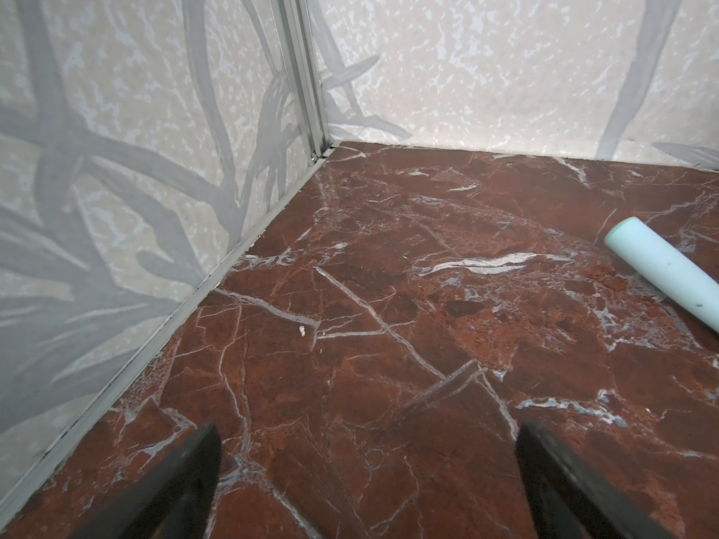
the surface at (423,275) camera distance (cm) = 25
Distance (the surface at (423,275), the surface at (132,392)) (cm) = 23
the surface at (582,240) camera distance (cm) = 26
